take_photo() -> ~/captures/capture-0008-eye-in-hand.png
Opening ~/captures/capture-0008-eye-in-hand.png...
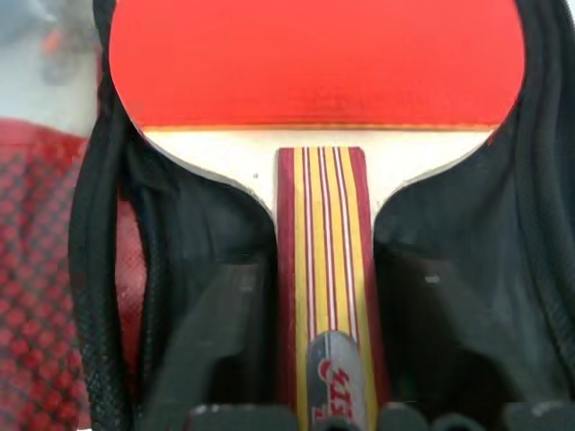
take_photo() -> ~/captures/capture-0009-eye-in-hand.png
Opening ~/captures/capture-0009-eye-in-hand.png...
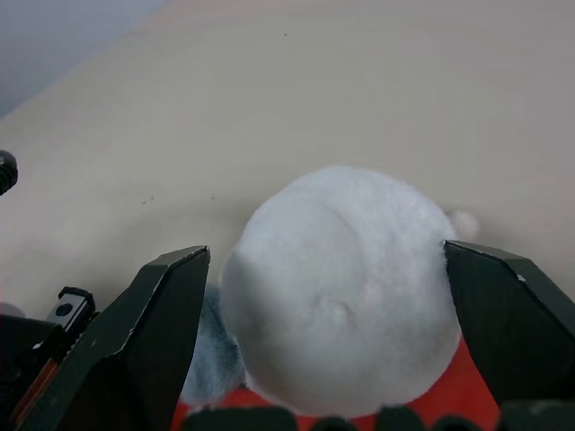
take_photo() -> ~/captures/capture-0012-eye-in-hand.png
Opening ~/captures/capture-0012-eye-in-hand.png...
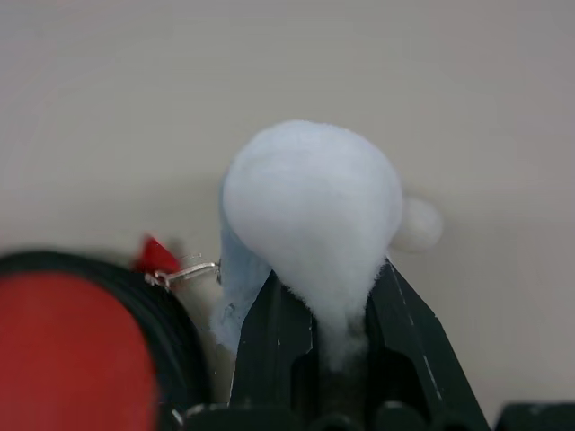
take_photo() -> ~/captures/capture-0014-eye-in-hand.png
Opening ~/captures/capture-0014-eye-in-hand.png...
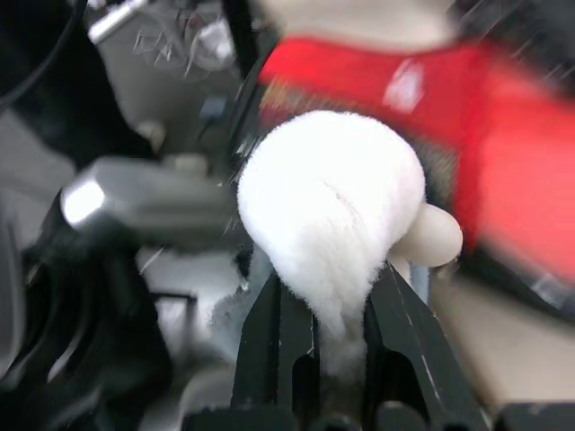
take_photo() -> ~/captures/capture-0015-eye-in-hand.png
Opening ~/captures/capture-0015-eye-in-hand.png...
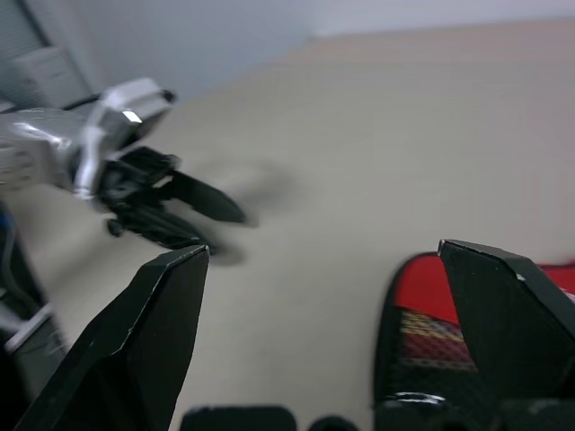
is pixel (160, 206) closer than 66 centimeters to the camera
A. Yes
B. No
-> A
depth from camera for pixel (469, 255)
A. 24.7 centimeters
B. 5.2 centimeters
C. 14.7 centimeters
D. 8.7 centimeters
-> D
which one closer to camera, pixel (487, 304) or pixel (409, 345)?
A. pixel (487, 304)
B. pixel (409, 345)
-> A
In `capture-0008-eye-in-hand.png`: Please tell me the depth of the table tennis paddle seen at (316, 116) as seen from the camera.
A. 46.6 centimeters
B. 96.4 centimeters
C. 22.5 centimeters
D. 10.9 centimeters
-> D
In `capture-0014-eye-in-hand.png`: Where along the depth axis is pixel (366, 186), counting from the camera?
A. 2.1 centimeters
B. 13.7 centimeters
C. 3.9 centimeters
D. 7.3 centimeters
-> D
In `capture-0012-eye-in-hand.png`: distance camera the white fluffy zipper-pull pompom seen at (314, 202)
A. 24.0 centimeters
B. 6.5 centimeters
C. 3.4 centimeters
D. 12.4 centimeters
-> B
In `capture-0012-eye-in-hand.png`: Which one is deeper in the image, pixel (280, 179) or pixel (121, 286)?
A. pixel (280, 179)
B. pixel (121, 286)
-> B
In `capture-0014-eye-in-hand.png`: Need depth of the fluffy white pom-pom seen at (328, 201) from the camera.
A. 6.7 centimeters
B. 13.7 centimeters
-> A
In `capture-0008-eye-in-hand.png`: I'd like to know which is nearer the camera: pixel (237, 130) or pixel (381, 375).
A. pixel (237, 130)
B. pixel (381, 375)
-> B
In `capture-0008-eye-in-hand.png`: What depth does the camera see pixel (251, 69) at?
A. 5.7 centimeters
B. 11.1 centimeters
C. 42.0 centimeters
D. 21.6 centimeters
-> B
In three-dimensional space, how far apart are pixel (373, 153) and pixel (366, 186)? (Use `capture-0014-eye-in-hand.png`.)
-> 1.0 centimeters
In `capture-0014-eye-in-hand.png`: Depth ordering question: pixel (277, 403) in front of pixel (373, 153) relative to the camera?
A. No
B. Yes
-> B
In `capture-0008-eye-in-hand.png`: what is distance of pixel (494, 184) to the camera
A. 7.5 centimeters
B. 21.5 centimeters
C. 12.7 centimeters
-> C
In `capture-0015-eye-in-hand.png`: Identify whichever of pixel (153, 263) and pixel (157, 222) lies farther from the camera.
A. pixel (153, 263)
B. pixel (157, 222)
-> B
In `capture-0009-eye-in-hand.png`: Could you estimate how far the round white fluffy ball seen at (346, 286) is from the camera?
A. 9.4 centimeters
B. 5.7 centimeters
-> A
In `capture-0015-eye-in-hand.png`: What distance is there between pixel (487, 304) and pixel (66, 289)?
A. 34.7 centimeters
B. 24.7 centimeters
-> A
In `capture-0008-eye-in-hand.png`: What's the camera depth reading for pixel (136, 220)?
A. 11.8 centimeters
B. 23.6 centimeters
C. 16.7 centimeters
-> A
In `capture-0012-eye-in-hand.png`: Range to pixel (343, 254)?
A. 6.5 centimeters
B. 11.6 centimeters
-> A
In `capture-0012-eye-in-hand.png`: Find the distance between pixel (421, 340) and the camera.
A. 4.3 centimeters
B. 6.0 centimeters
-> B
